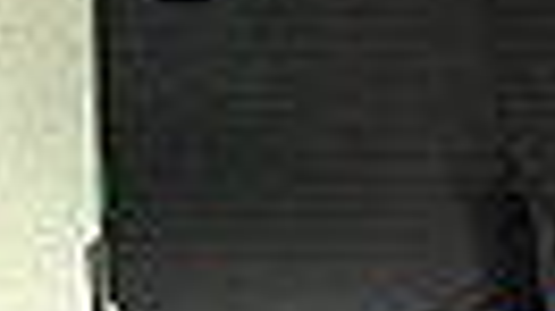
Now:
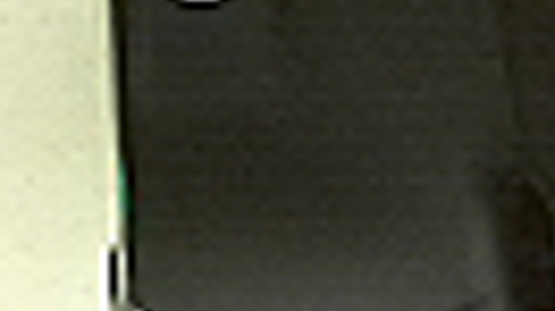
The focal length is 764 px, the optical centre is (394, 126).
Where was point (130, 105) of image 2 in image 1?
[111, 98]
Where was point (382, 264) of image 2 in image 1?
[362, 263]
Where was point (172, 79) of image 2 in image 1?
[154, 73]
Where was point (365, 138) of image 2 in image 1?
[347, 136]
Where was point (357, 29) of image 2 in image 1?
[341, 26]
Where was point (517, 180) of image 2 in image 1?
[498, 181]
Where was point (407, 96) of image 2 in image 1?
[391, 95]
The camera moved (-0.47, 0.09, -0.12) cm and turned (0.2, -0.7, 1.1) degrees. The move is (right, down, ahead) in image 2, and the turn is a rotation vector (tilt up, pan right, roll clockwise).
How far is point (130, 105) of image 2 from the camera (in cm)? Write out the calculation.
Match in image 1: (111, 98)
Lens distortion: small
With the camera's turn undone = (111, 98) rotated by (-0.2, 0.7, -1.1) degrees = (121, 106)
Shift in x = 121 - 130 = -9 px, too small to triangulate
Estimated depth ≈ 41.9 cm
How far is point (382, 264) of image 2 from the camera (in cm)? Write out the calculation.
Match in image 1: (362, 263)
Lens distortion: small
With the camera's turn undone = (362, 263) rotated by (-0.2, 0.7, -1.1) degrees = (374, 266)
Shift in x = 374 - 382 = -8 px, too small to triangulate
Estimated depth ≈ 41.1 cm
